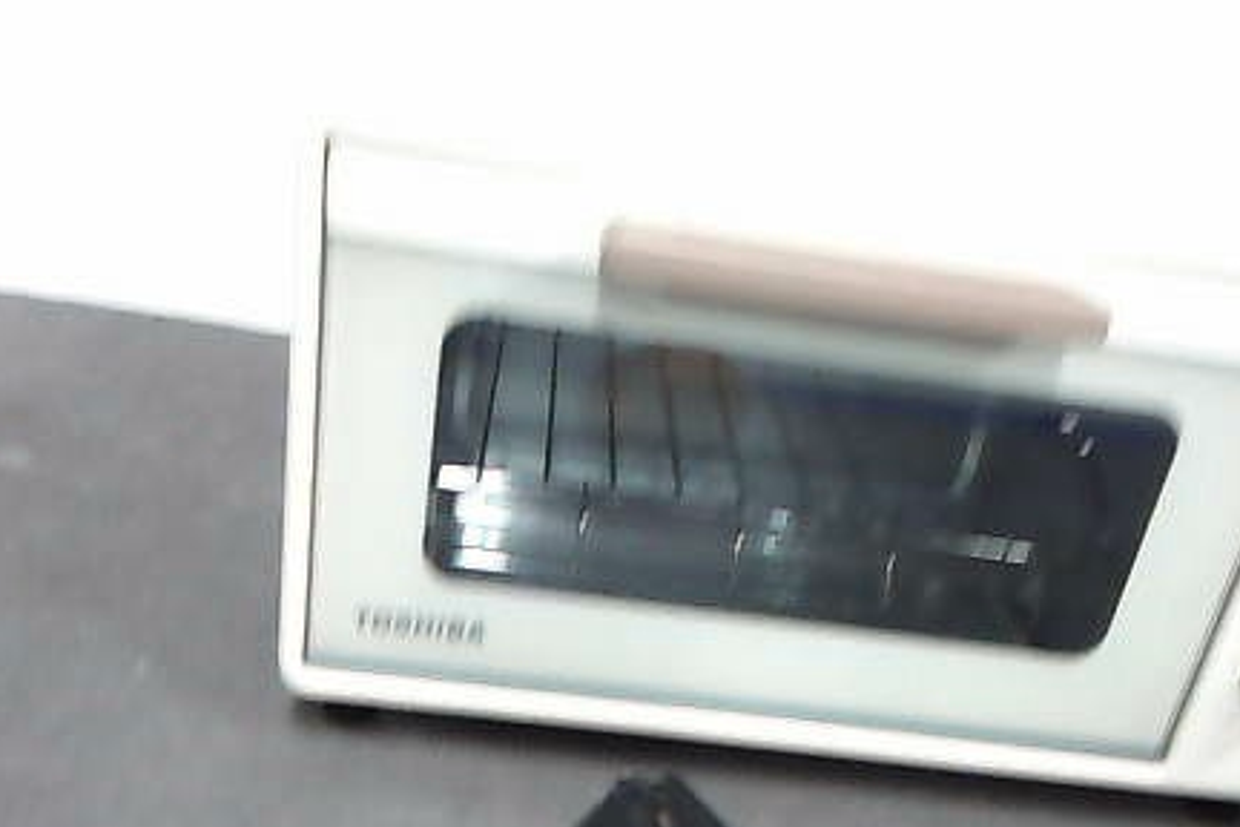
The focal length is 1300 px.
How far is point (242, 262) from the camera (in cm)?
77.0
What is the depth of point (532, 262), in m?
0.354
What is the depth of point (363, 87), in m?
0.722
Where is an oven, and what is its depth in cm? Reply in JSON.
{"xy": [584, 495], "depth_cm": 39.3}
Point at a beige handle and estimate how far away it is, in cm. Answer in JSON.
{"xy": [693, 265], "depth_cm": 34.1}
